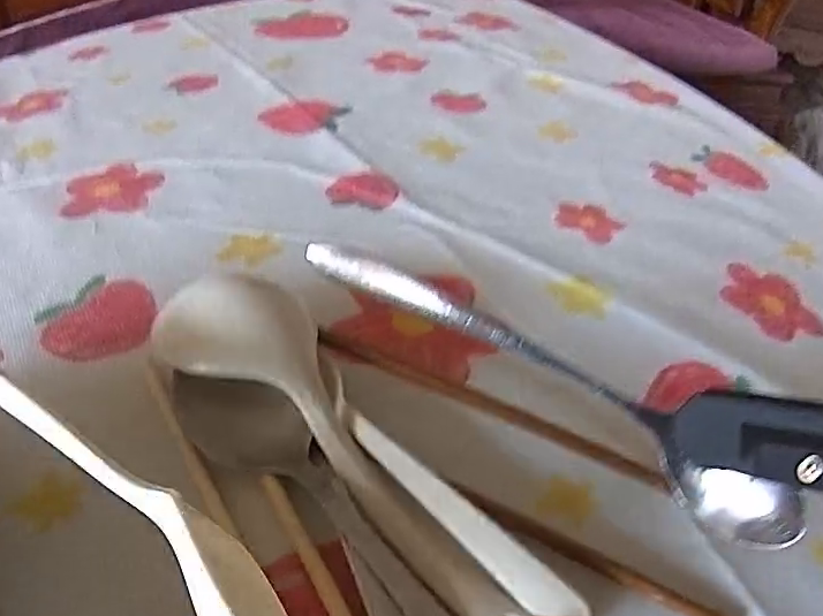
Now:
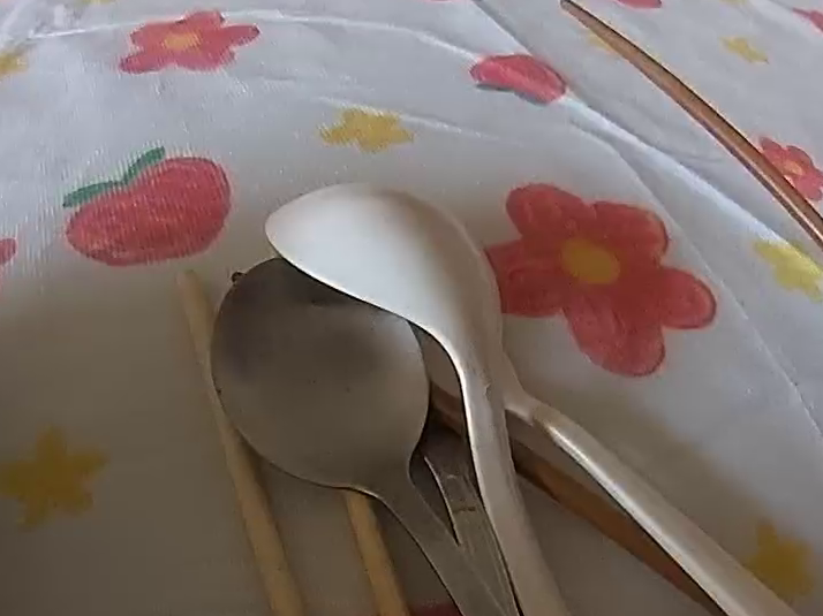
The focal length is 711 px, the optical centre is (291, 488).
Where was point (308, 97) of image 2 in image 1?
[205, 228]
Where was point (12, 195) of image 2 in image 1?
out of view
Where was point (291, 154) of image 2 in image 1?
[196, 273]
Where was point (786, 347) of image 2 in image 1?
[570, 354]
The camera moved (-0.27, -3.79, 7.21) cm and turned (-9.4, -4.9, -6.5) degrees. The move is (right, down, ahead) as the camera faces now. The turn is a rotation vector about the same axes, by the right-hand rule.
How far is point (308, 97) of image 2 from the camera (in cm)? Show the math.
Match in image 1: (205, 228)
Lens distortion: too large to triangulate
Depth by eye ≈ 21.5 cm
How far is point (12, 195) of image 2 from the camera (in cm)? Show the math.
Match in image 1: out of view, so can't triangulate
Depth by eye ≈ 20.3 cm
